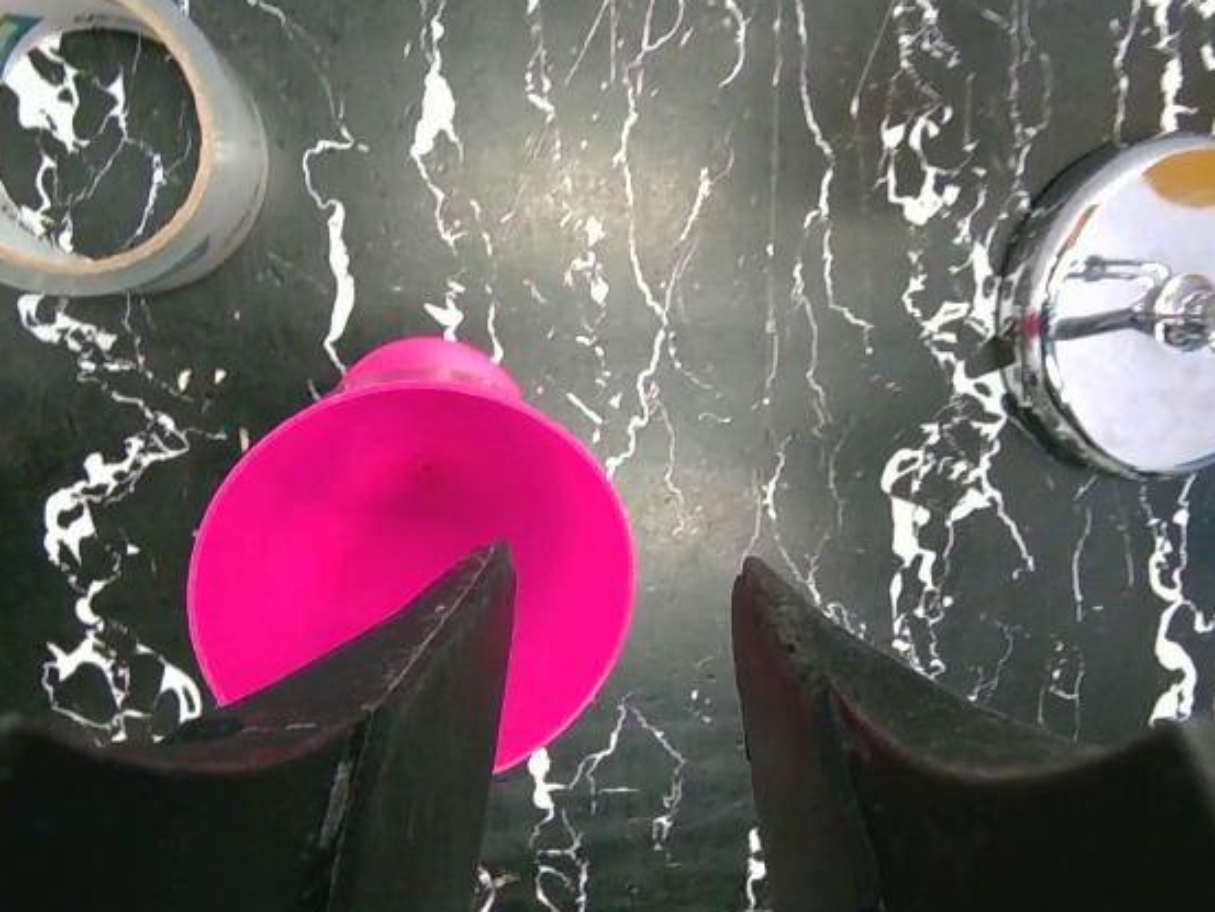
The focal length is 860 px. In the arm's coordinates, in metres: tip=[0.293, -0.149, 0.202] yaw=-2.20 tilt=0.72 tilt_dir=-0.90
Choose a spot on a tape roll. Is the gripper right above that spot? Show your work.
Tape roll: pixel (97, 106)
Going straight down, the gripper lands at: (589, 520)
Error right in the image ≈ -0.135 m
Error up in the image ≈ 0.106 m
Image right, in the arm's axes = (cos(yaw), sin(yaw)) = (cos(-2.20), sin(-2.20)) = (-0.589, -0.808)
Image up, in the arm's axes = (-sin(yaw), cos(yaw)) = (0.808, -0.589)
Move = error right · image right + error up · image up = -0.135 · (-0.589, -0.808) + 0.106 · (0.808, -0.589) = (0.165, 0.047) m
New position = tip + move = (0.293, -0.149) + (0.165, 0.047) = (0.458, -0.102) m
Length of the move = √(0.165² + 0.047²) = 0.172 m
Lined up (within 0.02 m)? 0.172 ≥ 0.02, so no
